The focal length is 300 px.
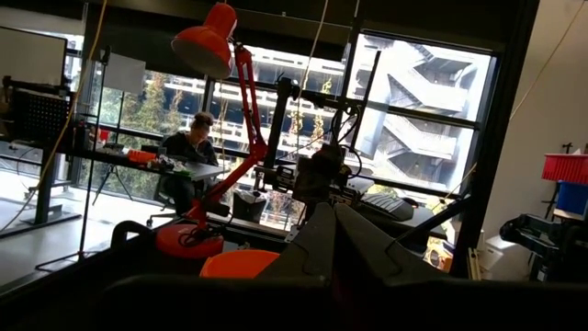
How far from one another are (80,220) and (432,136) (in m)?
3.726

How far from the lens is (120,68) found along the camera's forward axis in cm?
289.5

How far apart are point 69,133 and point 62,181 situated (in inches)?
61.51

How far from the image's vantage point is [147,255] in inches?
23.48

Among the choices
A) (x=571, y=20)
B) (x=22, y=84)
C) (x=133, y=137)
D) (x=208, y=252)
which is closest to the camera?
(x=208, y=252)

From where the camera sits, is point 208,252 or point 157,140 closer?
point 208,252

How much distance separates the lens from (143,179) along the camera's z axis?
130.99 inches

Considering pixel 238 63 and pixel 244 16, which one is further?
pixel 244 16

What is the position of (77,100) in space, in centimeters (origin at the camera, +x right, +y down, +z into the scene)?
(-149.0, -46.0, 200.3)

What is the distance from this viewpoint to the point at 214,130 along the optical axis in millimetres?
3452

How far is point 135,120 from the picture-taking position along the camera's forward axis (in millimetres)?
3505

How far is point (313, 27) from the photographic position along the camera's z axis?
321.2 centimetres

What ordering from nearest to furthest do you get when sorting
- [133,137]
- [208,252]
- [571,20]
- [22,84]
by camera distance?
[208,252], [22,84], [571,20], [133,137]

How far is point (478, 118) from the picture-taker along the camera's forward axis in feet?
10.616

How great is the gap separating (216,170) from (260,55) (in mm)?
1550

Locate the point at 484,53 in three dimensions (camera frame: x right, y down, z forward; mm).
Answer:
(2003, -1221, 3143)

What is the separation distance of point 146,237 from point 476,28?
3619 mm

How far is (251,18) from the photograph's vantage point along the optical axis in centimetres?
326.8

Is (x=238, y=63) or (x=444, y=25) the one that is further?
(x=444, y=25)

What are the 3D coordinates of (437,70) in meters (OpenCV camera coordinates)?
(1.545, -1.074, 3.242)

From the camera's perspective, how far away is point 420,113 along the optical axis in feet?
10.862

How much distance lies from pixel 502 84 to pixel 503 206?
109.96 inches

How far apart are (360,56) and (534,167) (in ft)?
6.741
